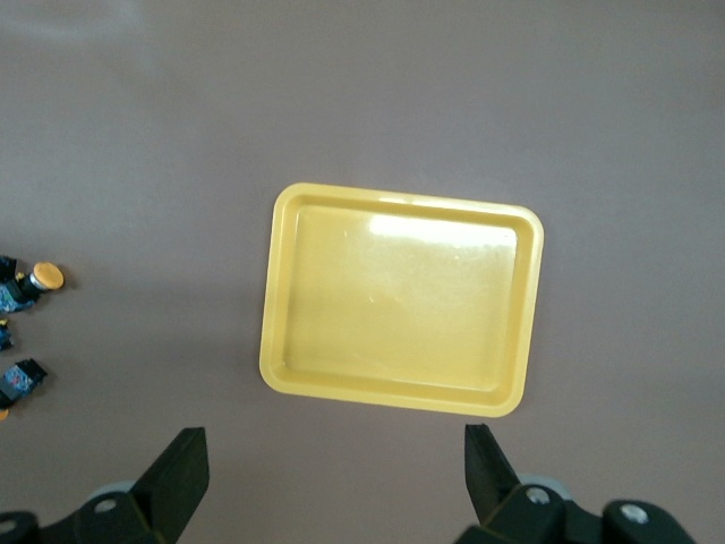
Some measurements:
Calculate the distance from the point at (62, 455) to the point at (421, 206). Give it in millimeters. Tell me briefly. Best guess: 588mm.
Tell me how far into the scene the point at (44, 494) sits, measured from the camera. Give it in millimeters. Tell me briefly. Roughly 597mm.
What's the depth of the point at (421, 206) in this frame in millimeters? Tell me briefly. Depth: 541mm.
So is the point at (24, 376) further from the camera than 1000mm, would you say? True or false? False.
